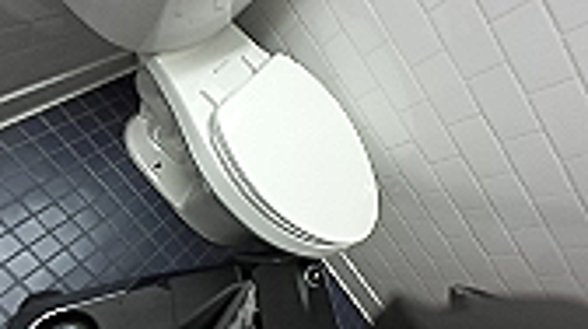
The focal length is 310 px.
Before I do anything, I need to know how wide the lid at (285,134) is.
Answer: 417 mm.
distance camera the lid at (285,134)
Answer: 635 mm.
